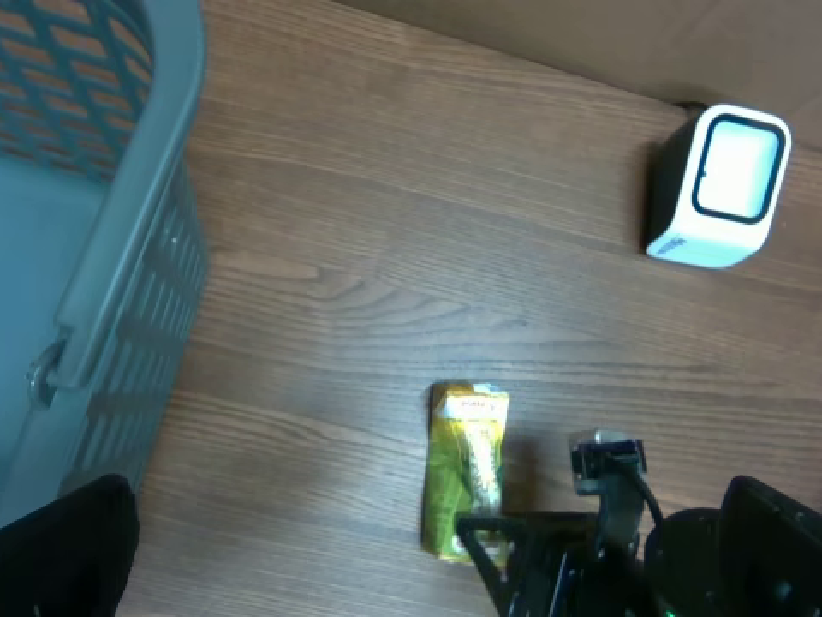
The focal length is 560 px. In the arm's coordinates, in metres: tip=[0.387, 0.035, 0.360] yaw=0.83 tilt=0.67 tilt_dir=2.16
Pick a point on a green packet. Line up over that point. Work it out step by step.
Green packet: pixel (463, 489)
Spot straight below the gripper: (333, 438)
Error right in the picture ≈ 0.098 m
Error up in the picture ≈ -0.036 m
Picture right, in the arm's axes = (cos(yaw), sin(yaw)) = (cos(0.83), sin(0.83)) = (0.675, 0.738)
Picture up, in the arm's axes = (-sin(yaw), cos(yaw)) = (-0.738, 0.675)
Move = error right × picture right + error up × picture up = 0.098 × (0.675, 0.738) + (-0.036) × (-0.738, 0.675) = (0.093, 0.048) m
New position = tip + move = (0.387, 0.035) + (0.093, 0.048) = (0.480, 0.083) m
Length of the move = √(0.093² + 0.048²) = 0.105 m
Lined up already (within 0.02 m)? 0.105 ≥ 0.02, so no
